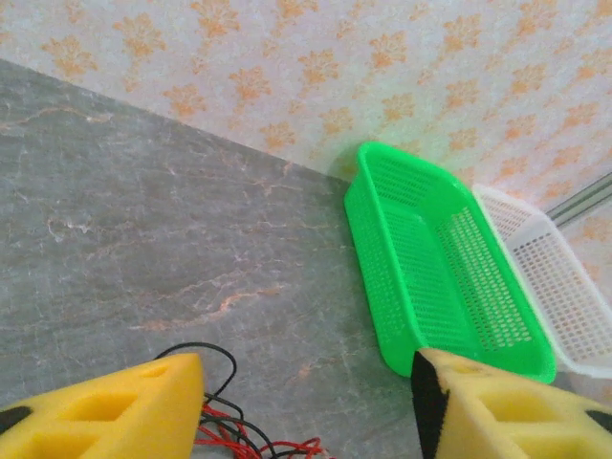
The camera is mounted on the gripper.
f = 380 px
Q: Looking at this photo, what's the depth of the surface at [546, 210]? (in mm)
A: 807
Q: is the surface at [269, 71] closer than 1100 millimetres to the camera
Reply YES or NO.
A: YES
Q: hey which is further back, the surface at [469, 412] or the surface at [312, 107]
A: surface at [312, 107]
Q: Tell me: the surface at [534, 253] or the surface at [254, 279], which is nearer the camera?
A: surface at [254, 279]
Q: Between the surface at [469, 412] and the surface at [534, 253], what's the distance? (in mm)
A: 865
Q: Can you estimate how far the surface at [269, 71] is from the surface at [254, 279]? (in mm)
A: 276
